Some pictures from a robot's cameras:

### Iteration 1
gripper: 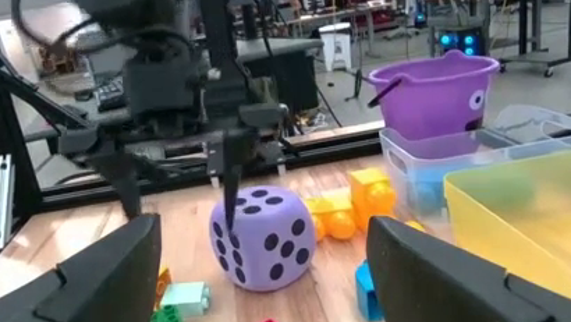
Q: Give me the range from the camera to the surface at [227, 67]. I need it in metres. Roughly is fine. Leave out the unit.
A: 0.65
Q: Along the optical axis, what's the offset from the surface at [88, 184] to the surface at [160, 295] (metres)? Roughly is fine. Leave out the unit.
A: -0.30

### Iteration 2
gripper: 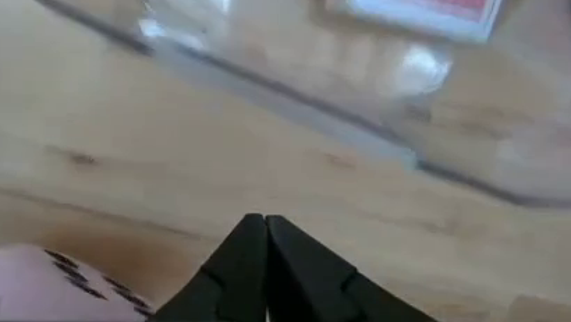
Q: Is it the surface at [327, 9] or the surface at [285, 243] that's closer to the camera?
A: surface at [285, 243]
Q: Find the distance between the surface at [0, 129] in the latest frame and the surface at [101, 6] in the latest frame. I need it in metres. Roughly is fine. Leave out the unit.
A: 0.08

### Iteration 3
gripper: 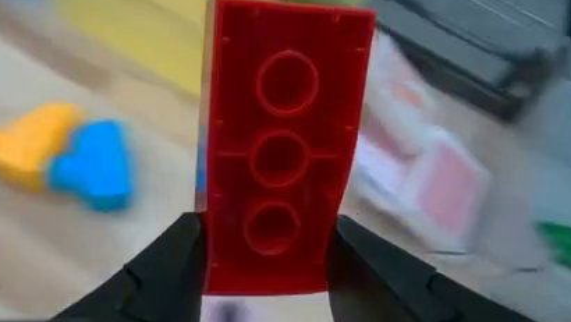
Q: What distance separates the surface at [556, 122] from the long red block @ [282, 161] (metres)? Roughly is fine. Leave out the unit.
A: 0.45

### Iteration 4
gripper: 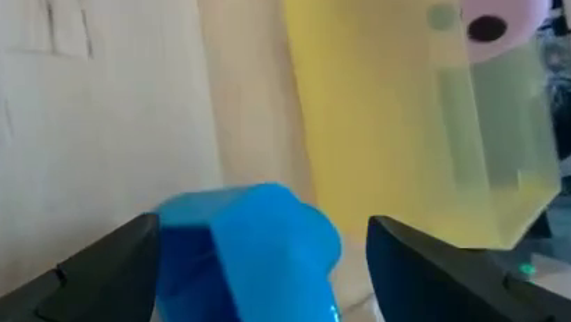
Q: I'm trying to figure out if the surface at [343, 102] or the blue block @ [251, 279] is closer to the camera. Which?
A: blue block @ [251, 279]
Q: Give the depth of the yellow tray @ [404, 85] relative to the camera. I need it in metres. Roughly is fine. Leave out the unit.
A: 0.17
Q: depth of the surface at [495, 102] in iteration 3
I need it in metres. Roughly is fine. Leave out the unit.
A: 0.50
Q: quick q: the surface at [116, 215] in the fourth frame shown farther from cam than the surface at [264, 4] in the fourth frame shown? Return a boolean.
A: false
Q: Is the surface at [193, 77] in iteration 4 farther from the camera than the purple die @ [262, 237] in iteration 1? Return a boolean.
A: false
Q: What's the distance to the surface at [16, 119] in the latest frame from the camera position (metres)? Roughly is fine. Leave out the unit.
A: 0.10
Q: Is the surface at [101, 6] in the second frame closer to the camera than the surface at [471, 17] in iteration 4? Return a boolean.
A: true
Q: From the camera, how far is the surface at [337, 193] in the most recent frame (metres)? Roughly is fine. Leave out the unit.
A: 0.19
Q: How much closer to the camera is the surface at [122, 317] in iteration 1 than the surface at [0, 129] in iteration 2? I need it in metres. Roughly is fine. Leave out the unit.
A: 0.12
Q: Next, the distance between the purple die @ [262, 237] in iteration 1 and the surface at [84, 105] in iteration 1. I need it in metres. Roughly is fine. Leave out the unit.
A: 0.98
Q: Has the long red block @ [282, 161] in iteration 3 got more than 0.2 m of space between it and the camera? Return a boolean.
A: false
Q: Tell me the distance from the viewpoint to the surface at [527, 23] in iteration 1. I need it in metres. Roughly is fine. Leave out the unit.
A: 4.67
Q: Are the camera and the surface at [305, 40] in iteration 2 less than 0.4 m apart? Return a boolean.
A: true
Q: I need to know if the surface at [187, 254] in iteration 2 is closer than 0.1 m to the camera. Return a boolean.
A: false
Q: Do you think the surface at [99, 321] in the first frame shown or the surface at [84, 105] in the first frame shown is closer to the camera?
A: surface at [99, 321] in the first frame shown
